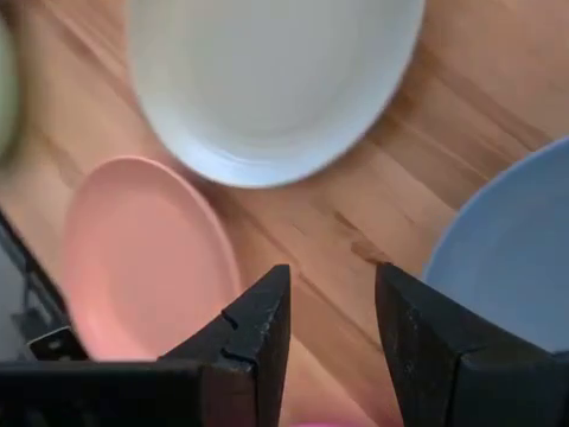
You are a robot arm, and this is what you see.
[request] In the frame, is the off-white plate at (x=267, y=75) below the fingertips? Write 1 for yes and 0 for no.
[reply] 0.
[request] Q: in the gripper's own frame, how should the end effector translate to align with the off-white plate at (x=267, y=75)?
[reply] 29 mm left and 53 mm up to line up with the off-white plate at (x=267, y=75).
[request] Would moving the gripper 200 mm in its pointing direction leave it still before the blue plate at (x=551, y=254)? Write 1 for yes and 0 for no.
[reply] 0
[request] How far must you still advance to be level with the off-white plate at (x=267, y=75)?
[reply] Roughly 160 mm ahead of the tips.
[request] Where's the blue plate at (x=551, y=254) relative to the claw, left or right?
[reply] Easy: right.
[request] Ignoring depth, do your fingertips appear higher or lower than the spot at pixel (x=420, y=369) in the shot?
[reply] The fingertips are higher in the shot.
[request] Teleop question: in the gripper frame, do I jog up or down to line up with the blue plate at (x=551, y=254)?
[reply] In the gripper frame, pointing straight at the blue plate at (x=551, y=254) requires the gripper to move down.
